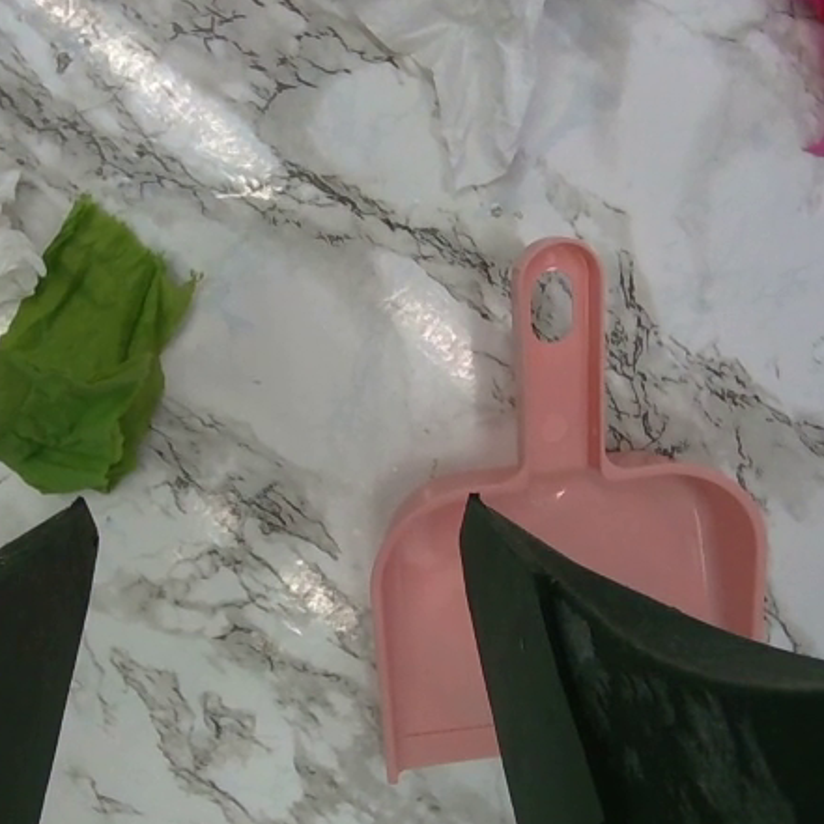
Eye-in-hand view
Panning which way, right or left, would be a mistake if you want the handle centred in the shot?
Left.
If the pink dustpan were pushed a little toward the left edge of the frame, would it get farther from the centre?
No.
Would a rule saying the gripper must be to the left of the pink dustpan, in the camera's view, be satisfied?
Yes.
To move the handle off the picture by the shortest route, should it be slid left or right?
Right.
